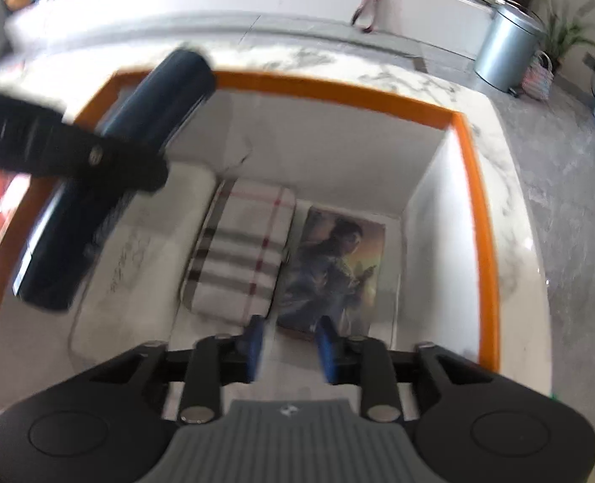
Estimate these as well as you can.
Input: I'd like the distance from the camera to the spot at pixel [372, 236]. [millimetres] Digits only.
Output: 211
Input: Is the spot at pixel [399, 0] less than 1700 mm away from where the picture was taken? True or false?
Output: true
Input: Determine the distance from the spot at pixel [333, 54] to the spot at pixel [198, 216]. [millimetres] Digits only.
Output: 302
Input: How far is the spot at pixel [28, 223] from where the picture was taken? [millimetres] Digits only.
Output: 115
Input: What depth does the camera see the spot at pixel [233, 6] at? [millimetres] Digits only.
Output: 1239
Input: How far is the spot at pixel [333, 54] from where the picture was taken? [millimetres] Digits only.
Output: 367
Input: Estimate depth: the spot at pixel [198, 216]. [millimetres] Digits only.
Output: 216
